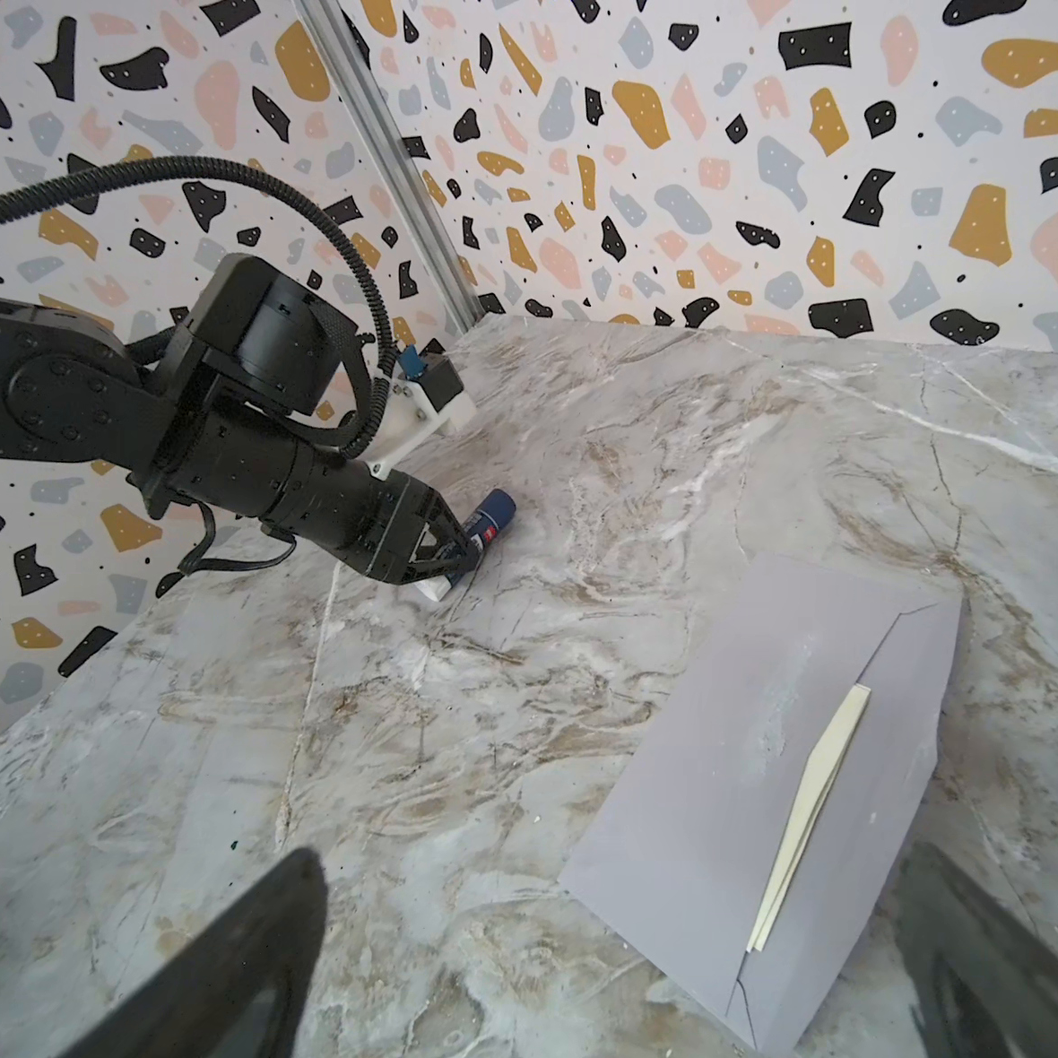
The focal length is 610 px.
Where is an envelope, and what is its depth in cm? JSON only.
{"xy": [696, 792], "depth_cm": 30.6}
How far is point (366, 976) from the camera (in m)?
0.30
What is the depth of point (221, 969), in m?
0.07
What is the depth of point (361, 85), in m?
0.69
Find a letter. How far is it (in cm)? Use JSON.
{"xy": [810, 805], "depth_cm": 28.6}
